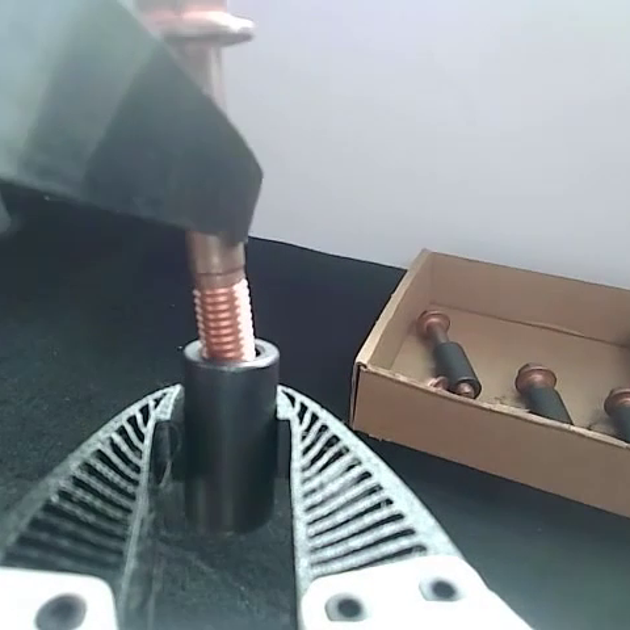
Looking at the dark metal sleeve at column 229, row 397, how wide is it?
19 mm

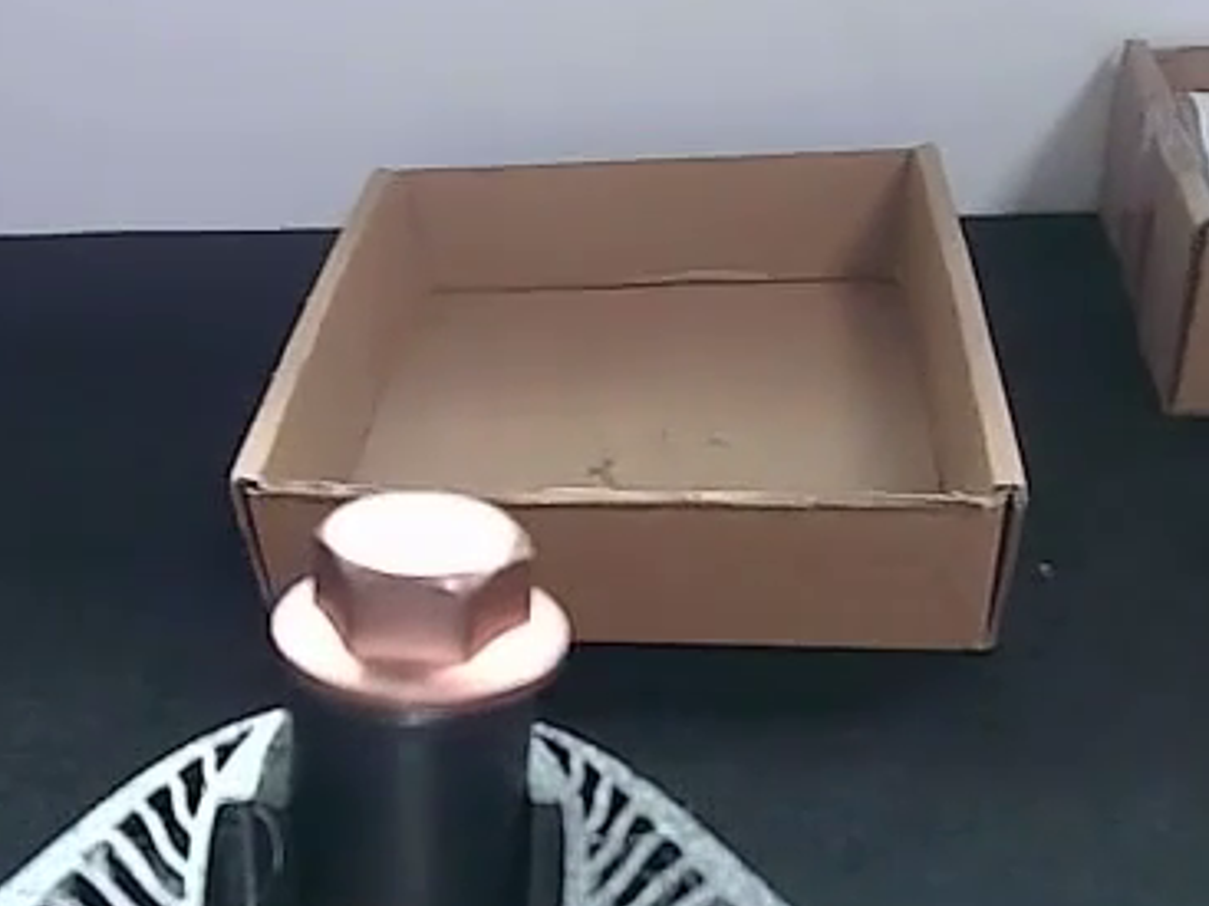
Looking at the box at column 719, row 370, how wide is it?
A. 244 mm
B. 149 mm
B. 149 mm

